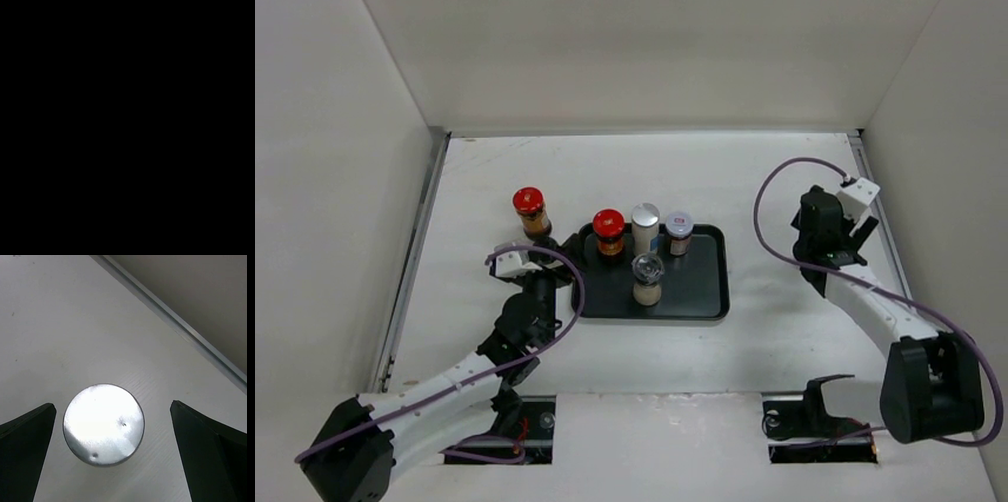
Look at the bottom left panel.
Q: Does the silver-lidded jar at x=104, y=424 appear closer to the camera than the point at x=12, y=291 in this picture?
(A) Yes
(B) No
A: (A)
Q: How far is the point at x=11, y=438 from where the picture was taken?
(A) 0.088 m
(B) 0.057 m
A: (A)
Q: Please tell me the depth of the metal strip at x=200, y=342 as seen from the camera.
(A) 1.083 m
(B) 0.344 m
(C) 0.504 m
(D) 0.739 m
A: (B)
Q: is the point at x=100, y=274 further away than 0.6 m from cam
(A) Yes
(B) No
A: (B)
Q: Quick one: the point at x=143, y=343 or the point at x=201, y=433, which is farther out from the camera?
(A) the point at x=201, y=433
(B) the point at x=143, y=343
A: (B)
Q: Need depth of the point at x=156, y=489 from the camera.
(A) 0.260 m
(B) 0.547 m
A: (A)
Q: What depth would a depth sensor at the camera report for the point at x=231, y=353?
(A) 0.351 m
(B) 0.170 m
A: (A)
